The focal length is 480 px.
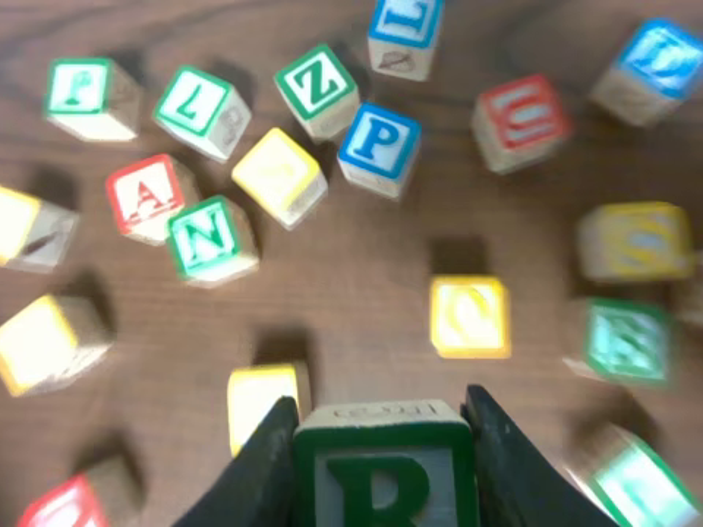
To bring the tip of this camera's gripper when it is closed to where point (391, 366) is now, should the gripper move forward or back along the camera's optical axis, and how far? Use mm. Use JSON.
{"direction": "forward", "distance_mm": 135}

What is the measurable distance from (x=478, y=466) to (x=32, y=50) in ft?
1.066

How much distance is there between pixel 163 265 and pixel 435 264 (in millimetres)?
140

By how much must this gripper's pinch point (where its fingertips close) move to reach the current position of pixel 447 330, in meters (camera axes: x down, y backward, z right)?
(-0.006, -0.105, 0.037)

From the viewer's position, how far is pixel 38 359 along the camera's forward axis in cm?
21.9

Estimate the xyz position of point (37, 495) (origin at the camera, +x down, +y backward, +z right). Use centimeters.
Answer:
(11.6, -24.2, -15.6)

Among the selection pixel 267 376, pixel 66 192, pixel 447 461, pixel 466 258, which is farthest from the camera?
pixel 66 192

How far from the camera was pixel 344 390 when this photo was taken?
231 millimetres

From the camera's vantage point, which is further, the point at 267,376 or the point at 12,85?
the point at 12,85

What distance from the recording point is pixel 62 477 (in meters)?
0.241

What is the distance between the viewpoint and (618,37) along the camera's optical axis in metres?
0.237

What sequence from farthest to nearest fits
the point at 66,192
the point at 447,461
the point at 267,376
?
the point at 66,192
the point at 267,376
the point at 447,461

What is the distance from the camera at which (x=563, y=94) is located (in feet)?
0.778

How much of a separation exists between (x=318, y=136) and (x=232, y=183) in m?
0.053

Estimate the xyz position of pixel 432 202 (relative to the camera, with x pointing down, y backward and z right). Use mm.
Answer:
(-31, -238, 41)

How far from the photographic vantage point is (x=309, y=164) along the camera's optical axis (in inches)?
8.53

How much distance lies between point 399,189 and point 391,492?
0.545ft

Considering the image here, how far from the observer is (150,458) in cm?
23.7

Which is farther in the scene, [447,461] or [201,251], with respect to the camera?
[201,251]

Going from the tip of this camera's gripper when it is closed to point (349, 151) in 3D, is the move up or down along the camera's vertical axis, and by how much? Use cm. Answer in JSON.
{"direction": "up", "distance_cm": 8.5}

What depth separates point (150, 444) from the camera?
238 millimetres

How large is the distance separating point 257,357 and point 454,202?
12.5 cm

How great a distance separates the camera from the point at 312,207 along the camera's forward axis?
24.4 centimetres

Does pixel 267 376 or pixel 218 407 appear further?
pixel 218 407

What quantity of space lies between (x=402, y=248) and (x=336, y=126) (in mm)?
69

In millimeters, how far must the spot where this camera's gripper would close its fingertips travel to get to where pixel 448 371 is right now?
139

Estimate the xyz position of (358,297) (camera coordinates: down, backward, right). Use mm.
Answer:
(17, -236, 3)
